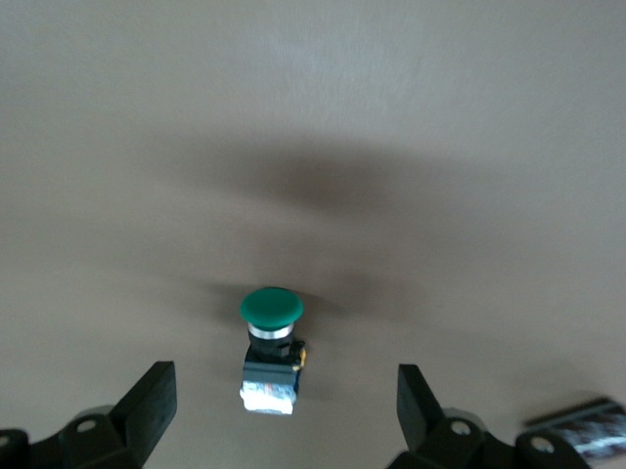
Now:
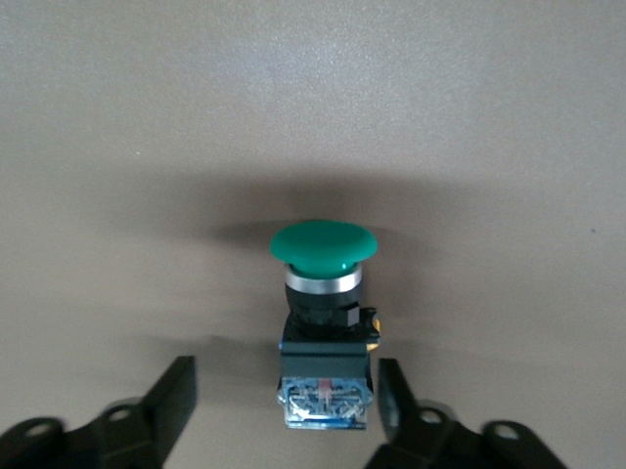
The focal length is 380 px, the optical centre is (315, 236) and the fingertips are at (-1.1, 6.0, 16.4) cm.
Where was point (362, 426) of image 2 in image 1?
[291, 413]
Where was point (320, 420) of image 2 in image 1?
[265, 408]
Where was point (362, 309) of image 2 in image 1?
[296, 342]
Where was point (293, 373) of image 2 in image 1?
[250, 380]
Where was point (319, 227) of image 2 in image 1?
[270, 295]
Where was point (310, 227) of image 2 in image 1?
[264, 296]
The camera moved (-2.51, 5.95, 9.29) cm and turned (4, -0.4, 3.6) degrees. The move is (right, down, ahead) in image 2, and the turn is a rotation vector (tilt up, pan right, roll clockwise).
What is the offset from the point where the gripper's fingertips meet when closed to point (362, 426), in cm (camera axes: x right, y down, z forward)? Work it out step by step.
In image 1: (291, 413)
Lens distortion: small
With the camera's turn undone = (291, 413) rotated by (-4, 0.4, -3.6) degrees = (305, 447)
Parallax in x = 305 − 362 = -57 px
Pixels from centre = 305 − 315 = -10 px
Depth = (focal length × move right − pixels from centre × move ahead) ÷ parallax = (380 × (-2.51) − (-10) × 9.29) ÷ (-57) = (-953.8 − (-92.9)) ÷ (-57) = -860.9 ÷ (-57) = 15.1 cm
Right of the camera ≈ 1.9 cm
Down from the camera ≈ 7.7 cm
From the fingertips = (right, down, depth) − fingertips = (1.9, 7.7, 15.1) − (-1.1, 6.0, 16.4) = (3.0, 1.7, -1.3) cm
Between the fingers? maybe
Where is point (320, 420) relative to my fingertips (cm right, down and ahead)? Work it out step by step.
In image 1: (265, 408)
Lens distortion: small
With the camera's turn undone = (265, 408) rotated by (-4, 0.4, -3.6) degrees = (278, 444)
Parallax in x = 278 − 320 = -42 px
Pixels from centre = 278 − 315 = -37 px
Depth = (focal length × move right − pixels from centre × move ahead) ÷ parallax = (380 × (-2.51) − (-37) × 9.29) ÷ (-42) = (-953.8 − (-343.73)) ÷ (-42) = -610.07 ÷ (-42) = 14.5 cm
Right of the camera = (x − centre x) × depth ÷ focal length = (320 − 315) × 14.5 ÷ 380 = 0.2 cm
Down from the camera = (y − centre y) × depth ÷ focal length = (420 − 236) × 14.5 ÷ 380 = 7.0 cm
From the fingertips = (right, down, depth) − fingertips = (0.2, 7.0, 14.5) − (-1.1, 6.0, 16.4) = (1.3, 1.0, -1.9) cm
Between the fingers? yes
